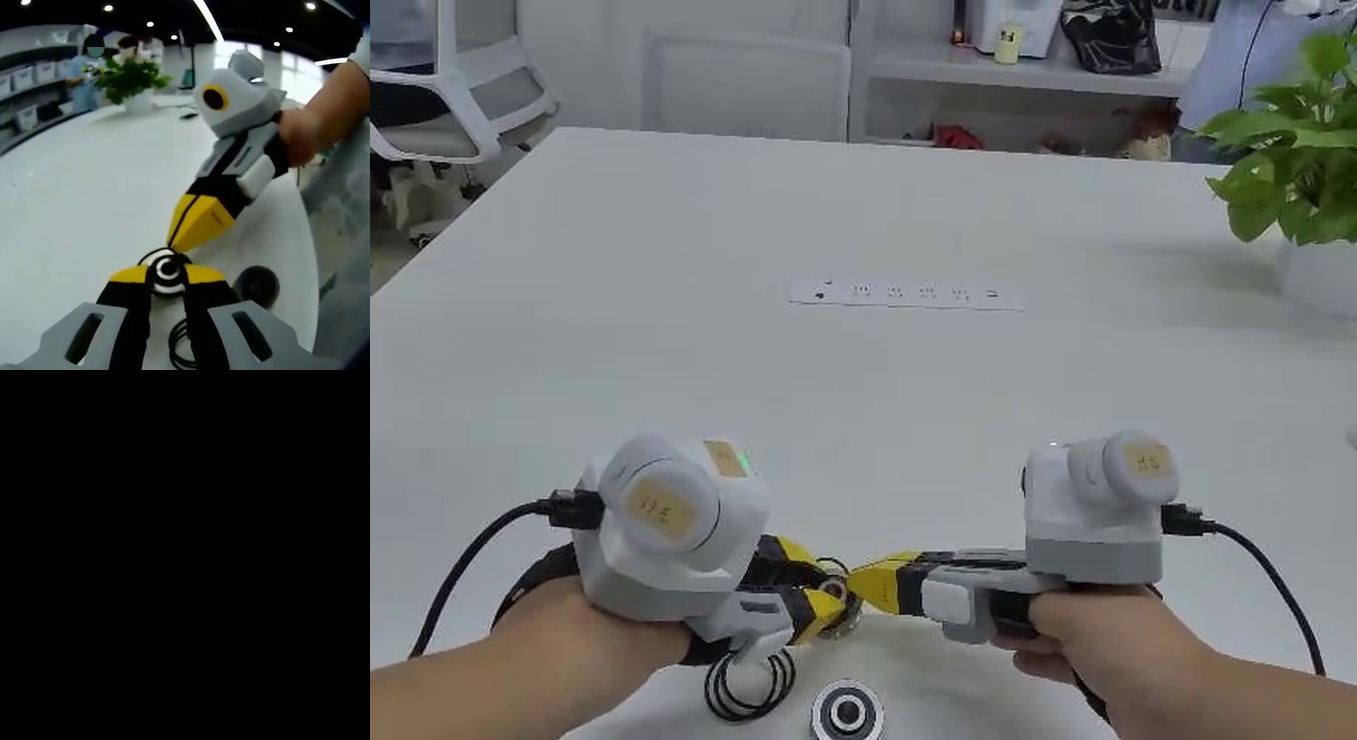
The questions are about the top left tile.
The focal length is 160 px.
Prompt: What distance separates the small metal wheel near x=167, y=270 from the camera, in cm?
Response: 11.6cm

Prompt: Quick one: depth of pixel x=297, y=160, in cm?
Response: 14.4cm

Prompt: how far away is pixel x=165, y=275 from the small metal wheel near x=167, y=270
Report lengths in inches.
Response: 0.2in

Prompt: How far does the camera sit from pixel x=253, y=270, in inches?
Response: 4.6in

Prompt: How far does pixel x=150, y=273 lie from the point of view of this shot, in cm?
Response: 10.4cm

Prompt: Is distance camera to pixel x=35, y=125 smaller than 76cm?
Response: no

